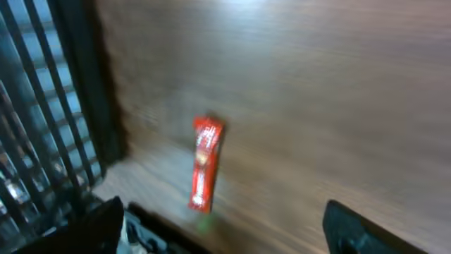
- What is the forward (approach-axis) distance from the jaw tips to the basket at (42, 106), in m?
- about 0.167 m
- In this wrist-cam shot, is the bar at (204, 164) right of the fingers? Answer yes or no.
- no
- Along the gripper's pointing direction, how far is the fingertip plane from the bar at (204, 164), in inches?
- about 6.1 in
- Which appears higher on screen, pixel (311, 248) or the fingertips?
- the fingertips
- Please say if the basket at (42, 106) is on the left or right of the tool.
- left
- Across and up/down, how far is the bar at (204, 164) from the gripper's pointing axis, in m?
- 0.023 m to the left / 0.080 m down
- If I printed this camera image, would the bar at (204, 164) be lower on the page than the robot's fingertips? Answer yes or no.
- no
